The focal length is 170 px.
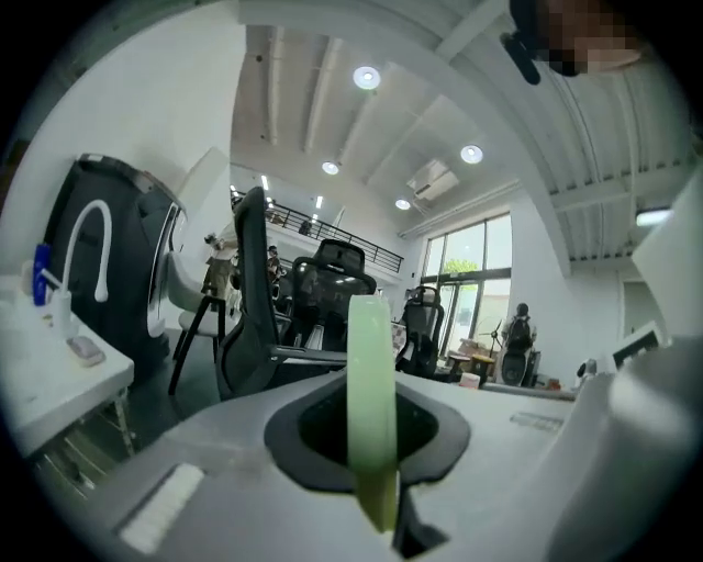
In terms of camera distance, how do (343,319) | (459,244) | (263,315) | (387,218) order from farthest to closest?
(387,218) > (459,244) > (343,319) > (263,315)

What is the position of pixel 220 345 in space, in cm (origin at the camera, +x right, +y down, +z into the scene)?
(-55.2, 24.4, 54.2)

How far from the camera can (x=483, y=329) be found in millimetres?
3353

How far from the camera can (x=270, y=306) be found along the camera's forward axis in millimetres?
316

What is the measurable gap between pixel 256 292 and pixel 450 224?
6.06m

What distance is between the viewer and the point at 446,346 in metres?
4.23

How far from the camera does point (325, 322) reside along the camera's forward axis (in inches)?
38.49

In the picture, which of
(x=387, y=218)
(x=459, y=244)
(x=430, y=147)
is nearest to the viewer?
(x=430, y=147)

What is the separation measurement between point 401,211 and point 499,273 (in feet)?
15.32

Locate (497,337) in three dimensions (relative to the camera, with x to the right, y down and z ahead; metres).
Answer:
(2.826, 1.045, 2.645)

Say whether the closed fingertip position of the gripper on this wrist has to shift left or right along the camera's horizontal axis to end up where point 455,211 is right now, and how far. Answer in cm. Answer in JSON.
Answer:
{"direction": "right", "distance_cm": 308.3}

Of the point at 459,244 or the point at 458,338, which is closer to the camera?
the point at 458,338

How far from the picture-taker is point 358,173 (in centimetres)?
588.8

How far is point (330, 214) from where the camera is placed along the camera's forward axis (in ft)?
20.05

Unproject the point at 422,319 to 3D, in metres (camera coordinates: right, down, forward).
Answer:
(0.564, 0.294, 1.336)

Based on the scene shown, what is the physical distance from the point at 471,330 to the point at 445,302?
135.0 centimetres

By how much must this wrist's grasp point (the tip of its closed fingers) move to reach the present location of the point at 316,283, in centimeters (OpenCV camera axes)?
(-23.1, -6.3, 82.0)

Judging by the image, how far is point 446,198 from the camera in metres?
4.84

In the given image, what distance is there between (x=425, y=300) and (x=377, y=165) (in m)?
5.96

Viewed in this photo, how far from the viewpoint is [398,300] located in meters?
6.47

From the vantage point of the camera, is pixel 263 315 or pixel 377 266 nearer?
pixel 263 315

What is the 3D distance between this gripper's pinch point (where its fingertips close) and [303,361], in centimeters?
30.3

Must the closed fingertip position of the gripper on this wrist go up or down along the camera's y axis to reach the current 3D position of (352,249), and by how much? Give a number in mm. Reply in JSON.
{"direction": "up", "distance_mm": 261}

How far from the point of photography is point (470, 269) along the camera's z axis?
4226 millimetres

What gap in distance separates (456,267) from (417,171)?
3.21 metres

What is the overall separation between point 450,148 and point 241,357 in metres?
5.83

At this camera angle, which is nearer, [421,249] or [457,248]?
[457,248]
